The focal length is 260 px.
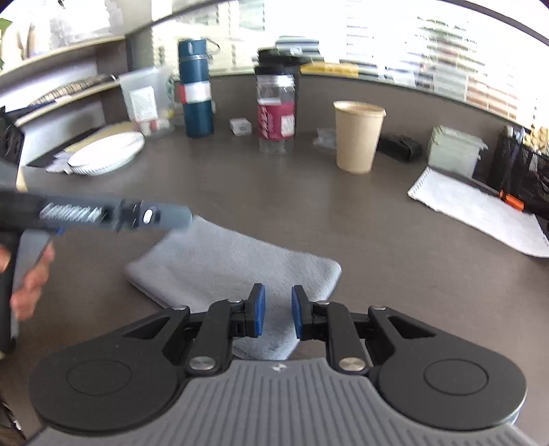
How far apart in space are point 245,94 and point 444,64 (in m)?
0.446

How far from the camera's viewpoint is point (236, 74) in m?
0.528

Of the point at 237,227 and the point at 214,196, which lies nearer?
the point at 237,227

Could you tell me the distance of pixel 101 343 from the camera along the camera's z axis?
0.055 metres

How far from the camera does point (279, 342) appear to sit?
152 millimetres

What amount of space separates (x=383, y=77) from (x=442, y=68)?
0.127 meters

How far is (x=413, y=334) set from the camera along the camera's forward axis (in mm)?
71

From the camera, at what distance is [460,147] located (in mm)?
350

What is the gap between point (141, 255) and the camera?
0.225 meters

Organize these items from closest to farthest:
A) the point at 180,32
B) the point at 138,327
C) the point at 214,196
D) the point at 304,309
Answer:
1. the point at 138,327
2. the point at 304,309
3. the point at 214,196
4. the point at 180,32

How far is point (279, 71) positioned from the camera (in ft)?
1.277

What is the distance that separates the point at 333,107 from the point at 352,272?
40.1 centimetres

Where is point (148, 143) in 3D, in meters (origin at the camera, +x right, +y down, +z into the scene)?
(-0.305, -0.202, 0.530)

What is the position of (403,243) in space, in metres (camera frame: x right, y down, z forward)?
(0.125, 0.015, 0.232)

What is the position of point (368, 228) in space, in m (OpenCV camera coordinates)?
(0.093, 0.000, 0.253)

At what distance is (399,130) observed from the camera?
438 mm

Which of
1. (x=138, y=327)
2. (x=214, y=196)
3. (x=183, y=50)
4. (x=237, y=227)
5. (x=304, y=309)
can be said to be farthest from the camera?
(x=183, y=50)

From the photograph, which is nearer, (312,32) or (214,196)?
(214,196)

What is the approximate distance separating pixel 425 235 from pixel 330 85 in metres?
0.371

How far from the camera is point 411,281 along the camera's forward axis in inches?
7.56

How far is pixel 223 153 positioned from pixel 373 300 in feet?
1.169

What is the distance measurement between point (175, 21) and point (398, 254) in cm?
81.6

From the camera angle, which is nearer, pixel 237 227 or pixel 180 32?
pixel 237 227
